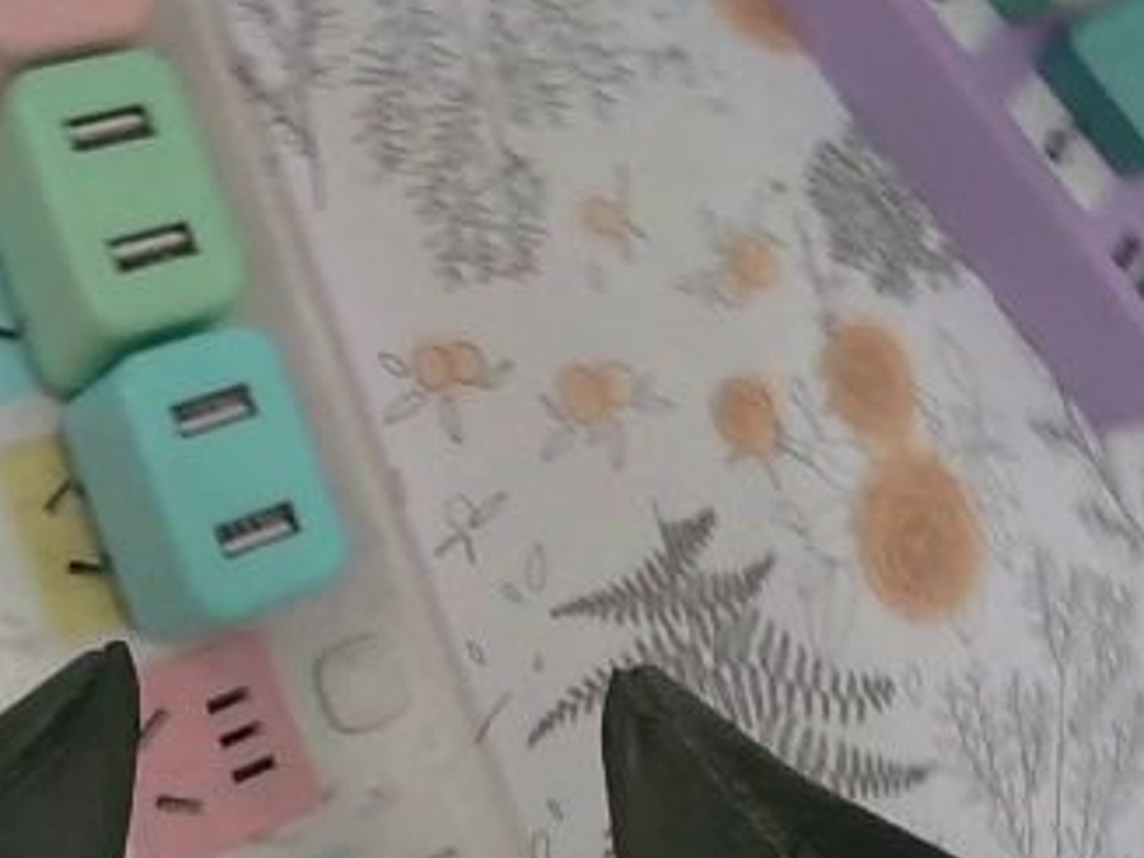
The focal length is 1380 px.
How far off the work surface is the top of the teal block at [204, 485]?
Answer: 76 millimeters
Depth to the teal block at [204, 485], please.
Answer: 193 millimeters
